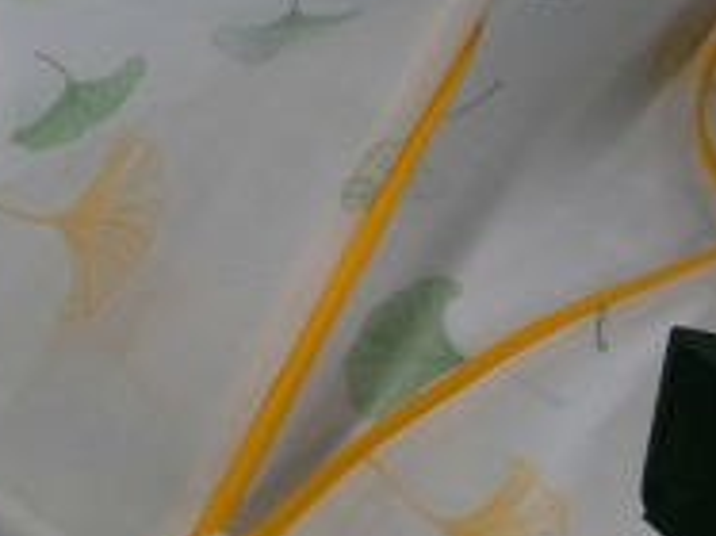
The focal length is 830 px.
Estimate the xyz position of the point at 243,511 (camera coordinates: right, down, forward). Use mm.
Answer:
(-31, 66, 221)

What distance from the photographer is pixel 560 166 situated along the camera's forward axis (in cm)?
29.1

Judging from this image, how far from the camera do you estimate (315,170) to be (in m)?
0.289

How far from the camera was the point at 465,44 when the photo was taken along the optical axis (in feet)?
1.055

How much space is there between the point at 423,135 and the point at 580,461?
12.2 centimetres

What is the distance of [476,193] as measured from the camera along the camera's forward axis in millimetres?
284

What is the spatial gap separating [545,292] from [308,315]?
71 mm

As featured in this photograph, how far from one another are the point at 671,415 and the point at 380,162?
0.203 metres

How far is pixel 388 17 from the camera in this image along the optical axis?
0.330 meters

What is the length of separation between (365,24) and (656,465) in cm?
25.9

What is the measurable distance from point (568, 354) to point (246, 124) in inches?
5.30

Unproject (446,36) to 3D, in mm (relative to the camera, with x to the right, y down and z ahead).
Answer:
(30, -85, 323)

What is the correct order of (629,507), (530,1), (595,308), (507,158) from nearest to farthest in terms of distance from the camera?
1. (629,507)
2. (595,308)
3. (507,158)
4. (530,1)

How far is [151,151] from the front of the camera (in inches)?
11.56

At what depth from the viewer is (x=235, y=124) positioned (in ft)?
0.987

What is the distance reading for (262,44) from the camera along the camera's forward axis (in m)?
0.324

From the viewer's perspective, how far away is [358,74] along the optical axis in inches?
12.35

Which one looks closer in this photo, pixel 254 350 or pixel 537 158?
pixel 254 350

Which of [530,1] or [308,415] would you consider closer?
[308,415]

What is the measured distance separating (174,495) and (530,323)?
116 mm

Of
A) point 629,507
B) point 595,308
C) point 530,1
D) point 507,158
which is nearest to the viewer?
point 629,507

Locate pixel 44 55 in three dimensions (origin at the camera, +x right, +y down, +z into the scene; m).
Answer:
(-0.125, -0.085, 0.321)

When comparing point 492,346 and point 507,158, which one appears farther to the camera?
point 507,158
